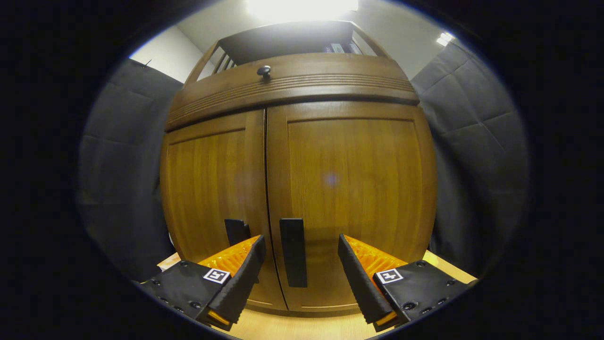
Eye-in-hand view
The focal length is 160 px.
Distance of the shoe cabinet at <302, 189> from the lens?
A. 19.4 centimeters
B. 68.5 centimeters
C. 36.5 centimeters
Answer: A.
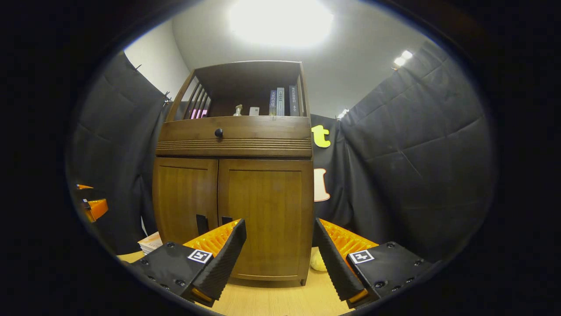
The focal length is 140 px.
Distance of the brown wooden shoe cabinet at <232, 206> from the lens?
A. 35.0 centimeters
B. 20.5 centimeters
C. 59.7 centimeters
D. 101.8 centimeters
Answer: A.
